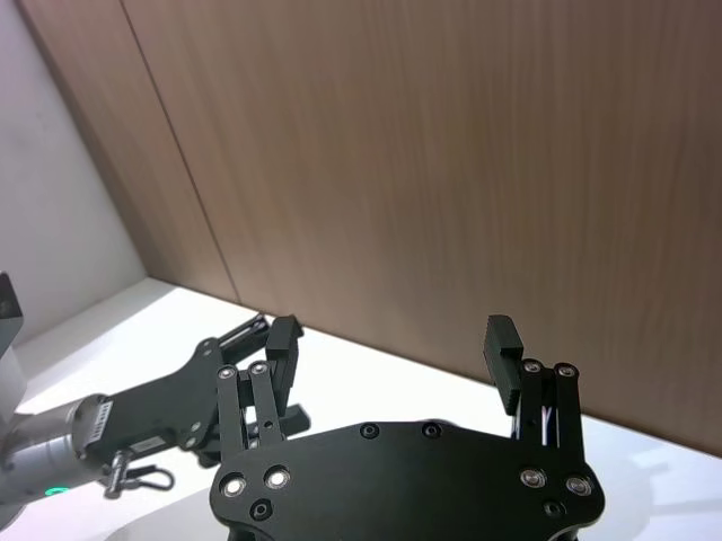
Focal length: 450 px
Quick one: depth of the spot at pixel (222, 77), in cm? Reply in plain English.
The range from the camera to the spot at pixel (222, 77) is 52.8cm.
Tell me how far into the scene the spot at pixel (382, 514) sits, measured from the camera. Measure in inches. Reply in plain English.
The depth of the spot at pixel (382, 514) is 4.2in.
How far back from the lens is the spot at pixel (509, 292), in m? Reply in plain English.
From the viewpoint of this photo, the spot at pixel (509, 292) is 0.424m away.
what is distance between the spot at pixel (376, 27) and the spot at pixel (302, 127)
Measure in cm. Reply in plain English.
Straight-line distance, the spot at pixel (376, 27) to the spot at pixel (302, 127): 14.4cm.
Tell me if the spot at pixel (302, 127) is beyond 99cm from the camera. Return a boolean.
false
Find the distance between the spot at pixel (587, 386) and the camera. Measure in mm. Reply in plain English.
Measured from the camera, the spot at pixel (587, 386) is 419mm away.
